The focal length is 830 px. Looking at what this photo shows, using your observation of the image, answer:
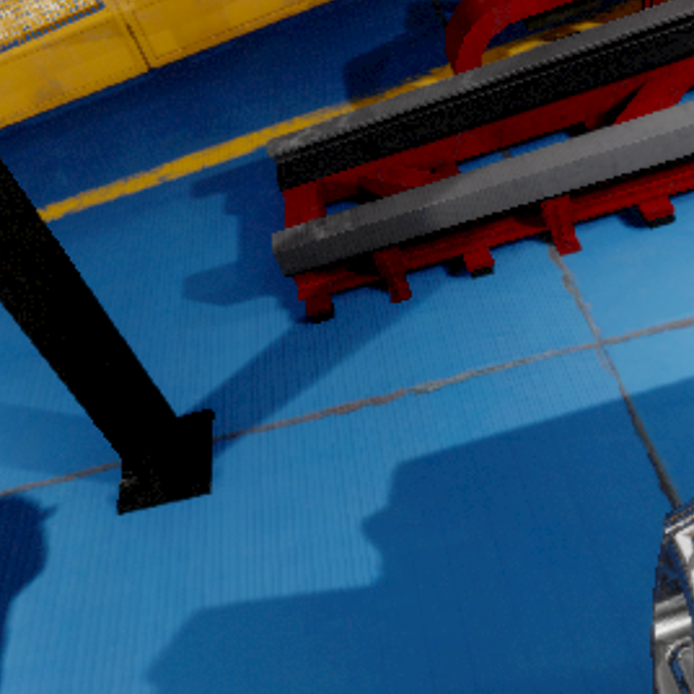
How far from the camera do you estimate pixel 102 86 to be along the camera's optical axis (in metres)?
5.73

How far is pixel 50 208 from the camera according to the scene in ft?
15.7

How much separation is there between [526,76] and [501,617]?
2.25 metres

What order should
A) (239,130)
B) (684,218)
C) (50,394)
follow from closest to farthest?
(684,218) < (50,394) < (239,130)

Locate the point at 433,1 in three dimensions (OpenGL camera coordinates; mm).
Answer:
(532, 2136, -4976)

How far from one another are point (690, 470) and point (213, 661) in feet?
4.86

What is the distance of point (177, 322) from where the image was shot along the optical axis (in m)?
3.72

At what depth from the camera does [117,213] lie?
450cm

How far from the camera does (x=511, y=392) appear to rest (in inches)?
117

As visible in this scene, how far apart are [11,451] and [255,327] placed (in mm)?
1171

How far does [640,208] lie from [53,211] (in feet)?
10.6

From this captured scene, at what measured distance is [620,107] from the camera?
12.0ft

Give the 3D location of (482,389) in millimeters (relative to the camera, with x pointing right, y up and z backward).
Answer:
(436, -118, -3014)

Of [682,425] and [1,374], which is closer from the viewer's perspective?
[682,425]

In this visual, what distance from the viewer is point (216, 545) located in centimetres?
291

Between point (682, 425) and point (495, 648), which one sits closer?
point (495, 648)

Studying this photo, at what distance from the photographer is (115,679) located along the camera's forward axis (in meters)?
2.71

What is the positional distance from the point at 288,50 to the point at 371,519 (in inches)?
135

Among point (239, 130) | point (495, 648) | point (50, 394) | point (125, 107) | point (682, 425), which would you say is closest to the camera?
point (495, 648)

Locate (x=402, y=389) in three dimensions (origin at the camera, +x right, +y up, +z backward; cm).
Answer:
(18, -13, -311)

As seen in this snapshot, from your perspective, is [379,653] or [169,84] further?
[169,84]

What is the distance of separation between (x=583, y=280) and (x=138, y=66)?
3841 mm

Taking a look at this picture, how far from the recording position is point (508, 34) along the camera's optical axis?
4449mm
